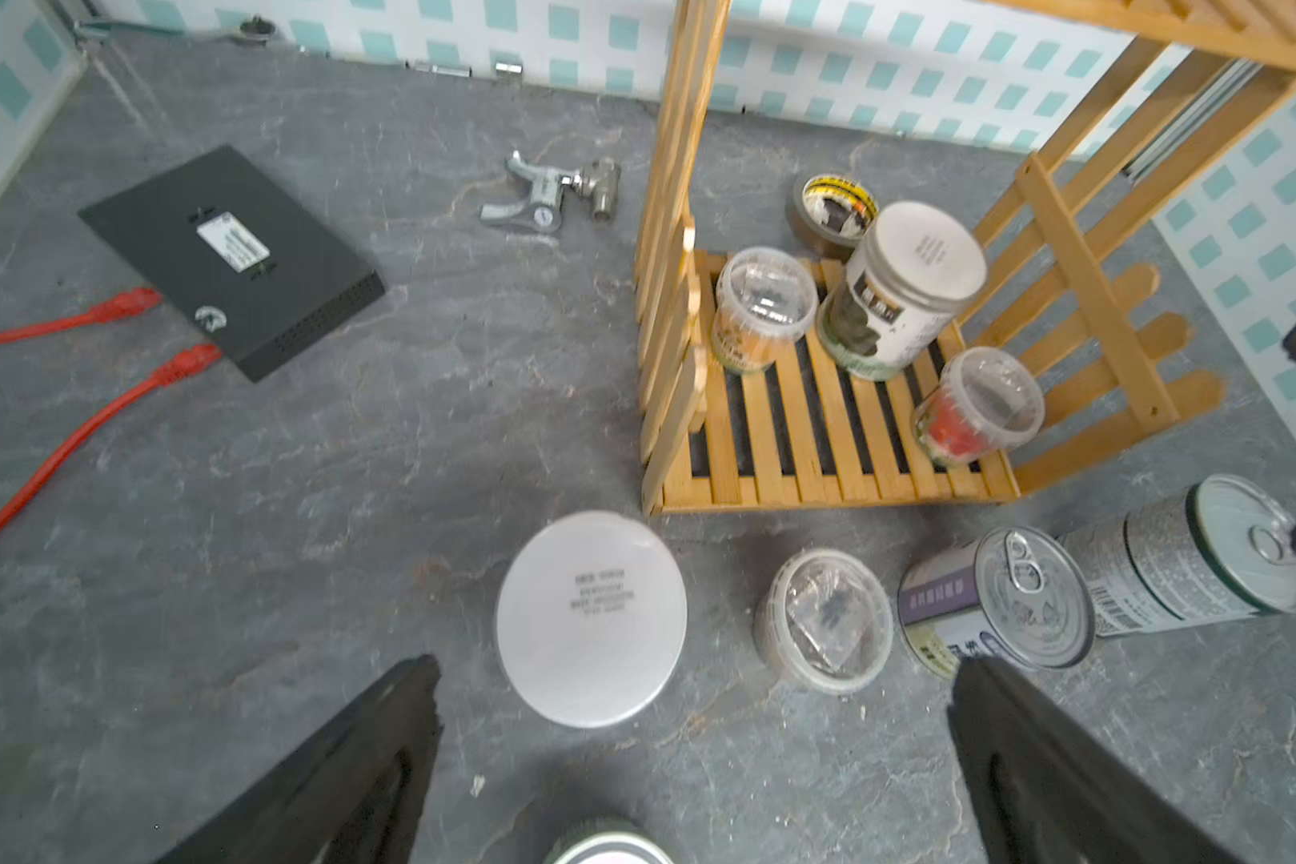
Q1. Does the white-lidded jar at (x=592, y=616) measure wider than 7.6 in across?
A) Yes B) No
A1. B

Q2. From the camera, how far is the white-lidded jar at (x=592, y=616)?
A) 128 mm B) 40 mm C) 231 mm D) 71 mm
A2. C

